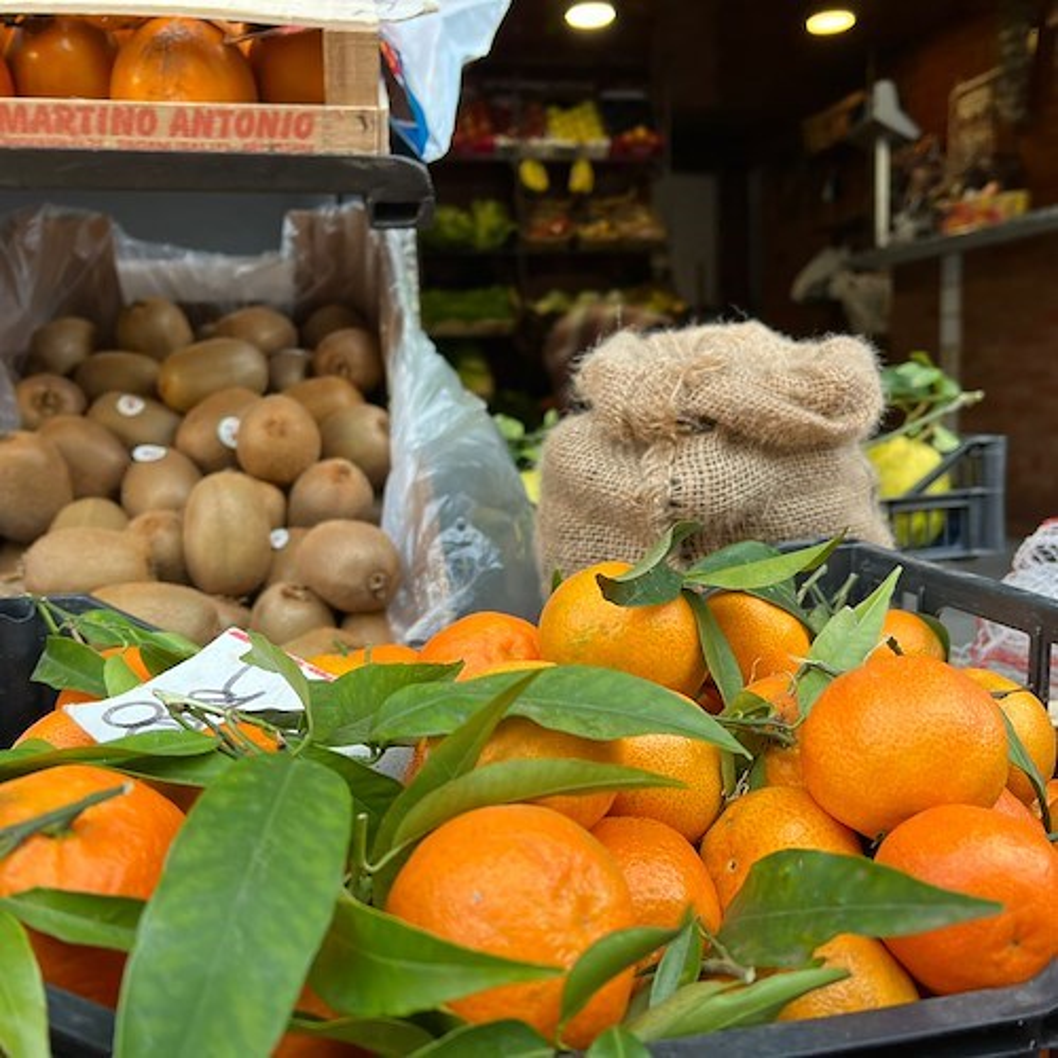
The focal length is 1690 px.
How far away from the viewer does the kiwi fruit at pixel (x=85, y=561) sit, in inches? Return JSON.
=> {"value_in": 35.5}
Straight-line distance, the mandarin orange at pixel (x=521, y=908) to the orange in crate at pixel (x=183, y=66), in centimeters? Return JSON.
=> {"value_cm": 50.8}
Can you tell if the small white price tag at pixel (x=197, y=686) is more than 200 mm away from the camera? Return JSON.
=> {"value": true}
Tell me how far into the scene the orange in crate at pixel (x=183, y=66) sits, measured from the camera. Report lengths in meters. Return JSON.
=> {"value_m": 0.824}
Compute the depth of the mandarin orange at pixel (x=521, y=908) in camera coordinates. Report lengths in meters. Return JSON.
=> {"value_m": 0.478}
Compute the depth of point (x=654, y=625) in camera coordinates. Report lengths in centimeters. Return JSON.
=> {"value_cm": 58.7}
